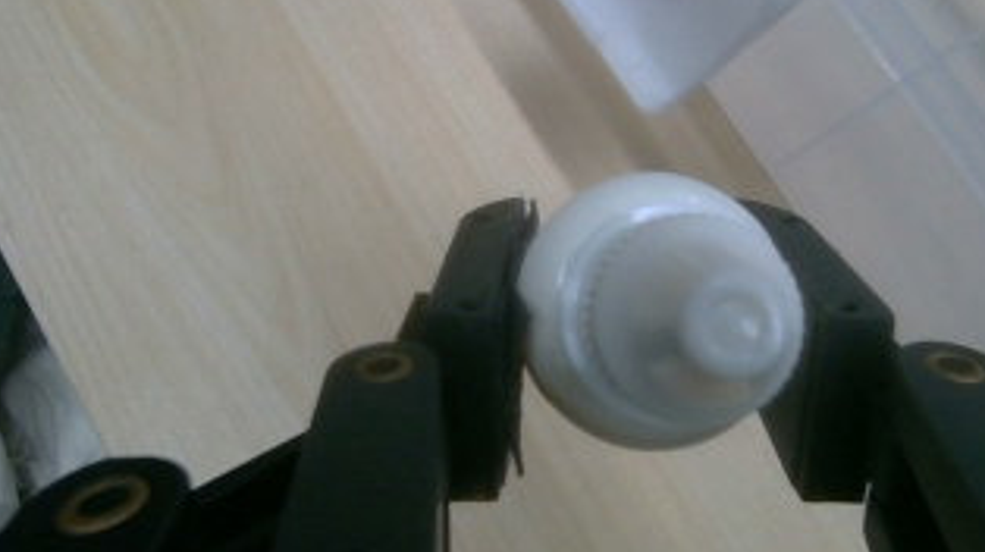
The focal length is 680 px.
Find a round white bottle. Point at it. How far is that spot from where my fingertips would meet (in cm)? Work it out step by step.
Where the fingertips would meet: pixel (617, 246), depth ~ 11.2 cm
Round white bottle: pixel (660, 308), depth ~ 7.0 cm
Forward = object depth - fingertip depth = 7.0 - 11.2 = -4.2 cm
Right of the fingertips ~ 0.1 cm
Down from the fingertips ~ 0.4 cm
Total distance = sqrt(forward**2 + right**2 + down**2) = sqrt((-4.2)**2 + 0.1**2 + 0.4**2) = 4.2 cm
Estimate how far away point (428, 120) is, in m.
0.221
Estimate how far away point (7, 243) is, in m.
0.206
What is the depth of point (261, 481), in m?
0.064
